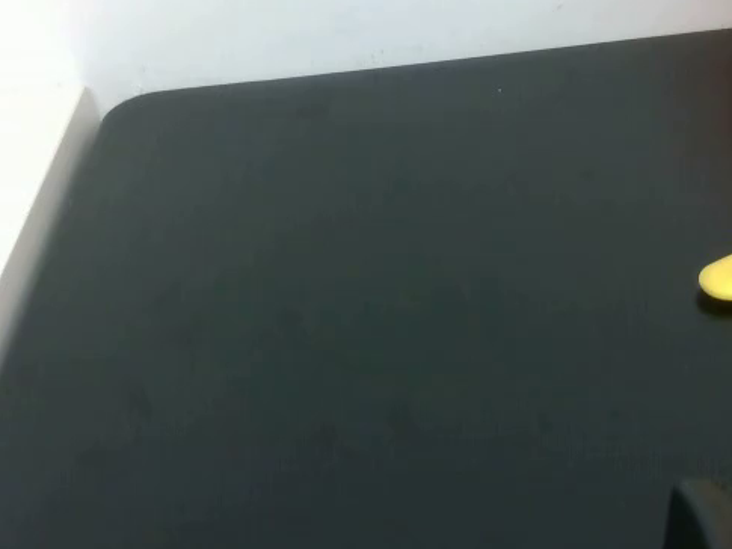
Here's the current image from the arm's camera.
* **camera-to-spot at (252, 103) distance:** 54.5 cm
* **the spot at (178, 159) camera depth:** 50.6 cm
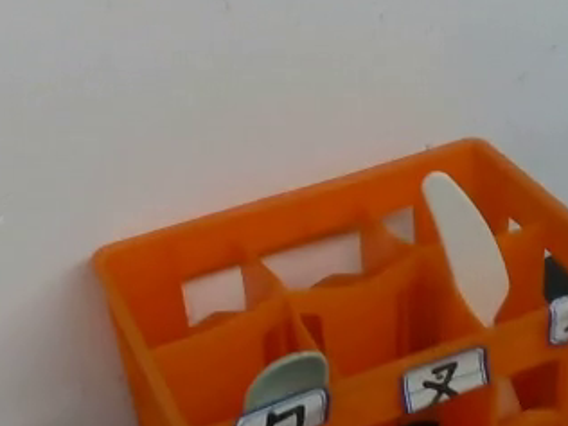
* **camera-to-spot at (97, 360) distance:** 51.4 cm
* **the spot at (523, 304) camera depth:** 51.5 cm
